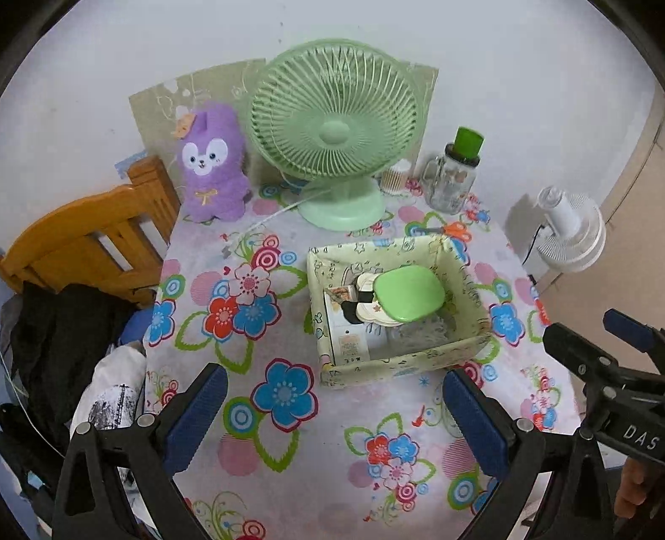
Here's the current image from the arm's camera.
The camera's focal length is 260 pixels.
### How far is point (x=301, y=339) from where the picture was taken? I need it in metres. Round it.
About 0.34 metres.

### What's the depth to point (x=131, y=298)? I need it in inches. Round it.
About 28 inches.

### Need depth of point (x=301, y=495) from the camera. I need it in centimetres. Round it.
About 22 centimetres.

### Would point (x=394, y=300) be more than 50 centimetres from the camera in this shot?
No.

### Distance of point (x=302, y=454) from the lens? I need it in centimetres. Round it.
About 25 centimetres.

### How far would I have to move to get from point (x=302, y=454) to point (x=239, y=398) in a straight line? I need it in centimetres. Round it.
About 11 centimetres.

